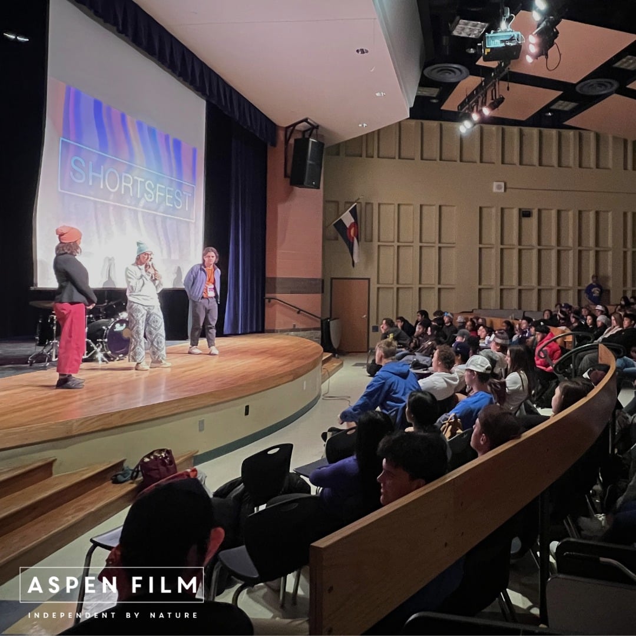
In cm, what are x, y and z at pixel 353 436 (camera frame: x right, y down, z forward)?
(17, 58, 262)

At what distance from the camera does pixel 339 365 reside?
943cm

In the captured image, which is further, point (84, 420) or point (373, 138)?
point (373, 138)

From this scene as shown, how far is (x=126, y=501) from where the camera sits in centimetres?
308

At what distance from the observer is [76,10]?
5004mm

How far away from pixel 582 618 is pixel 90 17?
19.8ft

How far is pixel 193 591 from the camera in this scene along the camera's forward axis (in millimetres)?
1059

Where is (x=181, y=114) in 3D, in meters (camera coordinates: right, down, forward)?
(-1.78, -2.66, 6.98)

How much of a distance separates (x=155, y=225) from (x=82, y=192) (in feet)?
4.23

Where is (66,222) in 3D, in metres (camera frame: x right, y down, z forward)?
(-2.31, -0.87, 4.91)

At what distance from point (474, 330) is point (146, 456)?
671 centimetres

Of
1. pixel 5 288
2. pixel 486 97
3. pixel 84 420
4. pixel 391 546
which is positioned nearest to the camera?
pixel 391 546

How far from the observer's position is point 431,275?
12.2m

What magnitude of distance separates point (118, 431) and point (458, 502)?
9.07 feet

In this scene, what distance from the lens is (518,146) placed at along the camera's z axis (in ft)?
40.5

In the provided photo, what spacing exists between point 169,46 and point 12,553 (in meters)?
5.75

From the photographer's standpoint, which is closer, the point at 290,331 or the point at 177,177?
the point at 177,177

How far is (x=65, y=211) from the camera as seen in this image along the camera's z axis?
4.89 m

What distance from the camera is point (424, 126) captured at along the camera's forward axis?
12.1 metres

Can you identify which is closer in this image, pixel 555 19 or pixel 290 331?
pixel 555 19

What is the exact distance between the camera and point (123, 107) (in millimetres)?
5742

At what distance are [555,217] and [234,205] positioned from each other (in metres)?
7.79

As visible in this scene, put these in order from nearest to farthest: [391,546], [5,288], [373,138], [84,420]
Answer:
[391,546] → [84,420] → [5,288] → [373,138]
